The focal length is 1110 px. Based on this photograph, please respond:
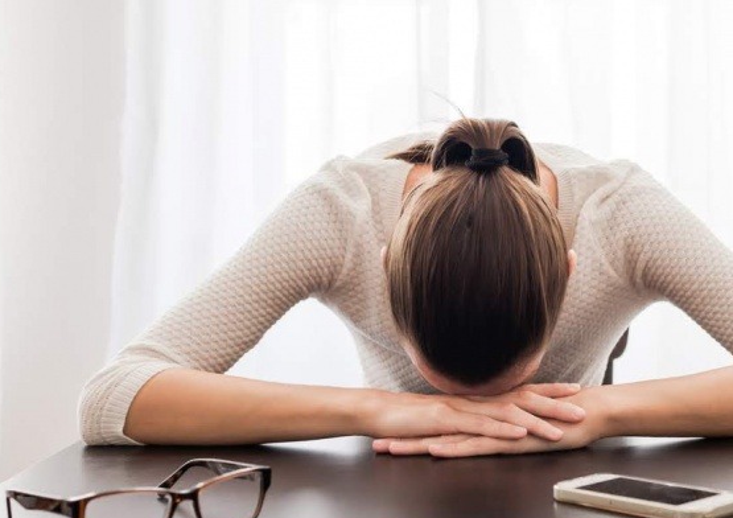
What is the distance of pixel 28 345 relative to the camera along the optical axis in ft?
8.11

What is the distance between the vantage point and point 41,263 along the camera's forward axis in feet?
8.08

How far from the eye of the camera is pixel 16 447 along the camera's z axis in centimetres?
248

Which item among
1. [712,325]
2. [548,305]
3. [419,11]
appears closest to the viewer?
[548,305]

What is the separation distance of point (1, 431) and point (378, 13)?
49.2 inches

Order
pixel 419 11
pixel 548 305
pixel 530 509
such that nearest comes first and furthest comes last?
pixel 530 509, pixel 548 305, pixel 419 11

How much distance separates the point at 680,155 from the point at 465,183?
1462 mm

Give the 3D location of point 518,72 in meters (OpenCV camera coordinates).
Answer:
(0.32, -0.40, 2.37)

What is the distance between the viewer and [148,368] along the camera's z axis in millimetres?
1167

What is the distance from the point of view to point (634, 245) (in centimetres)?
131

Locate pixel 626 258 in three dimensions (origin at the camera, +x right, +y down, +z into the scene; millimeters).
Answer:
(311, -1, 1326)

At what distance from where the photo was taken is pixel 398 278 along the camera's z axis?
3.36 ft

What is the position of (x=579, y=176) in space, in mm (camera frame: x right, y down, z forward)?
(262, -102, 1370)

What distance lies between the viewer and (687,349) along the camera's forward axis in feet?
7.75

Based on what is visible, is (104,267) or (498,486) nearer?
(498,486)

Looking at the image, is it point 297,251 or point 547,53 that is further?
point 547,53

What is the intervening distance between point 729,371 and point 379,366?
52cm

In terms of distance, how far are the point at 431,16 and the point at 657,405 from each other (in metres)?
1.48

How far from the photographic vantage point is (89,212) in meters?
2.45

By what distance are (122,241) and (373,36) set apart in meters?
0.70

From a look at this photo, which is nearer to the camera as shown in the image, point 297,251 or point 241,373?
point 297,251

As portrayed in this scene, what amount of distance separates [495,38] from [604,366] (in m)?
1.01

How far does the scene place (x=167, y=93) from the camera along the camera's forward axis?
2.43m
